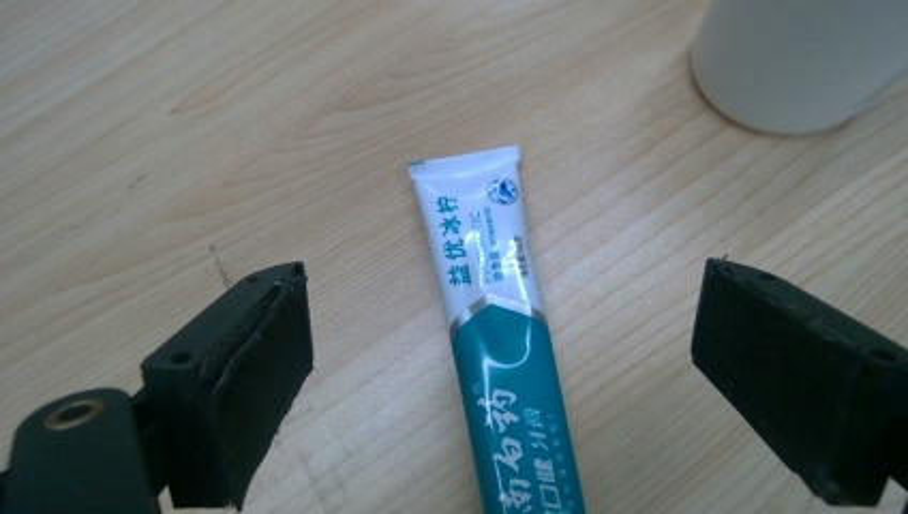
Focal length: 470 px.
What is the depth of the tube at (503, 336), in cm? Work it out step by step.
Physical span ~ 3.4 cm
Opposite edges: (452, 346), (547, 328)
Span in the image = sqrt((547 - 452)**2 + (346 - 328)**2) = 97 px
Distance = focal length * physical span / span in the image = 470 * 3.4 / 97 = 16.5 cm
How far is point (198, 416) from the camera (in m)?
0.06
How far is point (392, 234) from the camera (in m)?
0.20
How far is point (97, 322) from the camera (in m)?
0.20
